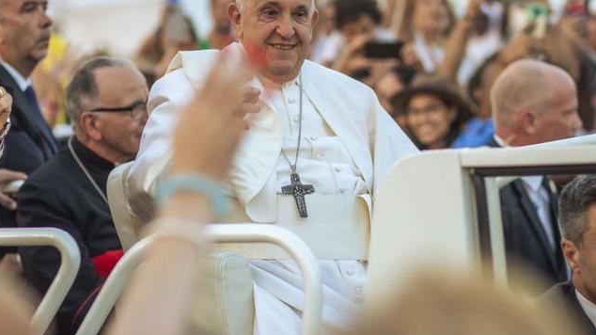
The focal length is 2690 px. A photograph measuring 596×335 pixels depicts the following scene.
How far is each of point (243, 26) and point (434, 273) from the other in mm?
6598

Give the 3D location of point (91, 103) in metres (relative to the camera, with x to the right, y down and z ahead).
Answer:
(-0.90, -0.28, 11.74)

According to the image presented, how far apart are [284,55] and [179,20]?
11193 mm

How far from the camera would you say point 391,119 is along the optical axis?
32.8 feet

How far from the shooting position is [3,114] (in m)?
8.59

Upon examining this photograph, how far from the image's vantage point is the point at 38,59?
13747 mm

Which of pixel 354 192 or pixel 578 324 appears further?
pixel 354 192

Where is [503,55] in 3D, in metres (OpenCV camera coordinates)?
(1.35, -0.74, 17.75)

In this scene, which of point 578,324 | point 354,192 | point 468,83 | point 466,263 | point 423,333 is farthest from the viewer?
point 468,83

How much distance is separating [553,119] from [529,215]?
199cm

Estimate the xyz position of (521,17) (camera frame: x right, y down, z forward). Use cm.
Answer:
(181, -122, 2182)

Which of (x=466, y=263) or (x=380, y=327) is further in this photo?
(x=466, y=263)

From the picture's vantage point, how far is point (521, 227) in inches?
447

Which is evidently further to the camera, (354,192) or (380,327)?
(354,192)

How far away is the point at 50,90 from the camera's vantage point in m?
21.0

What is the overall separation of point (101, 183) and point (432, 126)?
16.8 ft

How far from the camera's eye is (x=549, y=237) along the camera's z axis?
11572 millimetres

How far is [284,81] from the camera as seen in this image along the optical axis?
9860 millimetres

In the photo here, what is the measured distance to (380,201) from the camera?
6111 millimetres

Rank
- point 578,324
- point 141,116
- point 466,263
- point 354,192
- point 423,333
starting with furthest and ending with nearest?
point 141,116, point 354,192, point 578,324, point 466,263, point 423,333

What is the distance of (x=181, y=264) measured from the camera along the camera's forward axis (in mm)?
3483

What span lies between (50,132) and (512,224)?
2.99 m

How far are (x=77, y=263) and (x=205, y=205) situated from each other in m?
3.88
